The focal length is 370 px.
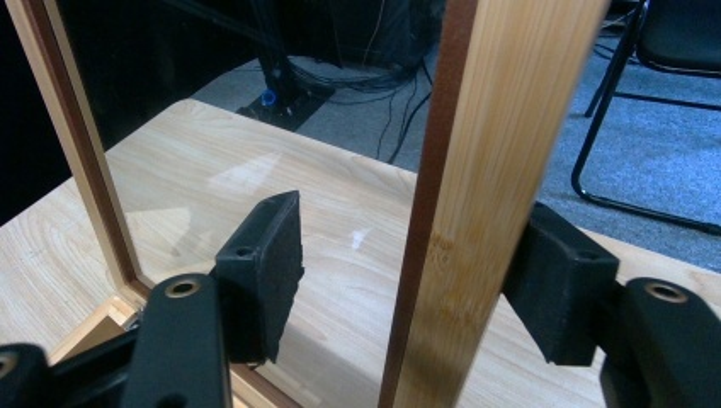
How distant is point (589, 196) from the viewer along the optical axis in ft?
3.40

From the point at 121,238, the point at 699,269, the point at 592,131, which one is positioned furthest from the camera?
the point at 592,131

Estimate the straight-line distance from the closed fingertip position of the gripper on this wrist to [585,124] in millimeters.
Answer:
1376

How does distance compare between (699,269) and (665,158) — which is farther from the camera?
(665,158)

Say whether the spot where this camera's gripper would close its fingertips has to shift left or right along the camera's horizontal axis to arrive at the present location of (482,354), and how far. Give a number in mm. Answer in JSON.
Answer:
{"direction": "right", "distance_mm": 80}

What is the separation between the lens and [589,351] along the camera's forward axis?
7.4 cm

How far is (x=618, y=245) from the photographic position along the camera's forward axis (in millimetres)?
305

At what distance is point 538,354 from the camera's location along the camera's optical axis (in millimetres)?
260

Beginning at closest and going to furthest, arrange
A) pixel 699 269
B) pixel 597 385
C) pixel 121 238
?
pixel 121 238 → pixel 597 385 → pixel 699 269

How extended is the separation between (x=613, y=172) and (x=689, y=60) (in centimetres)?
42.0

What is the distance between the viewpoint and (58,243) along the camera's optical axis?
1.292 feet

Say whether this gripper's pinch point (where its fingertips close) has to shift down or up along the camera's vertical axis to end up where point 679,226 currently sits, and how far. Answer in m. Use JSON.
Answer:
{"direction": "down", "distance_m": 0.054}

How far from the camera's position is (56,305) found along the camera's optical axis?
34.4cm

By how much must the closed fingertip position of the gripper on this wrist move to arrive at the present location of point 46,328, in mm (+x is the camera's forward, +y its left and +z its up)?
(218, 290, -106)

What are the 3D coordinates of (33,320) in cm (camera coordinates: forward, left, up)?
(33.7, 30.0, -10.7)

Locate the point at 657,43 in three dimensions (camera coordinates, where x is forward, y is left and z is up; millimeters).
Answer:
(755, -612, 330)

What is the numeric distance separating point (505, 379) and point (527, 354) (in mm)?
25

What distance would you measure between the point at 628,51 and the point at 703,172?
479mm

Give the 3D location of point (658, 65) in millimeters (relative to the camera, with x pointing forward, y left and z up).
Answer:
(757, -617, 285)

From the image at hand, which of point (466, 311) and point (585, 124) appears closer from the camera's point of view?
point (466, 311)

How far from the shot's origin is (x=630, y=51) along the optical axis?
84.3 centimetres

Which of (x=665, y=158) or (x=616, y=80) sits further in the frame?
(x=665, y=158)

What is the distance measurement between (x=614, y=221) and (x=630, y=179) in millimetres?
166

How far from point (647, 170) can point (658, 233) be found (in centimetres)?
21.9

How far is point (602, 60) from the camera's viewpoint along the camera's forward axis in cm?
142.0

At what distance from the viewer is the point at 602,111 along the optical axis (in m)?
0.95

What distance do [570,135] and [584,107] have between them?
151mm
